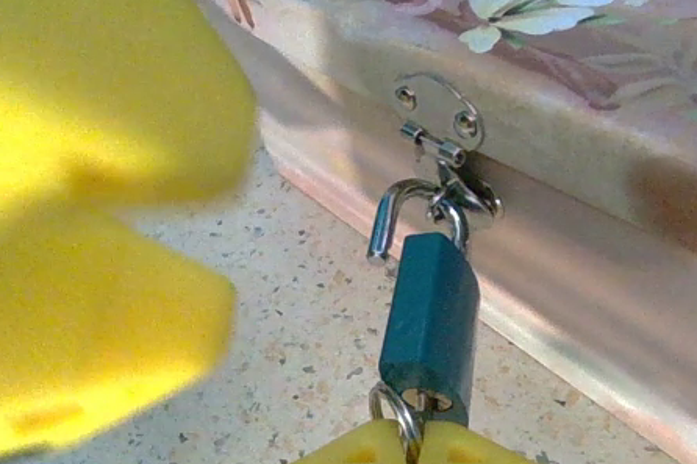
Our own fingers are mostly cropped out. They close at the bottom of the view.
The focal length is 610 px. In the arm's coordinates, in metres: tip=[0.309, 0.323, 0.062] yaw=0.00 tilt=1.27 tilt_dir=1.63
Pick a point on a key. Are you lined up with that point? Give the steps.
Key: pixel (396, 416)
Where the gripper would land if lowered vertically: (414, 458)
Offset right in the picture ≈ -0.002 m
Offset up in the picture ≈ 0.003 m
Picture right, in the arm's axes = (cos(yaw), sin(yaw)) = (cos(0.00), sin(0.00)) = (1.000, 0.000)
Picture up, in the arm's axes = (-sin(yaw), cos(yaw)) = (0.000, 1.000)
Move = offset right × picture right + offset up × picture up = -0.002 × (1.000, 0.000) + 0.003 × (0.000, 1.000) = (-0.002, 0.003) m
New position = tip + move = (0.309, 0.323) + (-0.002, 0.003) = (0.307, 0.326) m
Distance to move = √((-0.002)² + 0.003²) = 0.004 m
Lined up (within 0.02 m)? 0.004 < 0.02, so yes
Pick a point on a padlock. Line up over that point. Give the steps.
Padlock: pixel (430, 306)
Where the gripper would land if lowered vertically: (414, 458)
Offset right in the picture ≈ 0.005 m
Offset up in the picture ≈ 0.018 m
Picture right, in the arm's axes = (cos(yaw), sin(yaw)) = (cos(0.00), sin(0.00)) = (1.000, 0.000)
Picture up, in the arm's axes = (-sin(yaw), cos(yaw)) = (0.000, 1.000)
Move = offset right × picture right + offset up × picture up = 0.005 × (1.000, 0.000) + 0.018 × (0.000, 1.000) = (0.005, 0.018) m
New position = tip + move = (0.309, 0.323) + (0.005, 0.018) = (0.314, 0.341) m
Distance to move = √(0.005² + 0.018²) = 0.019 m
Lined up before moving (within 0.02 m)? 0.019 < 0.02, so yes
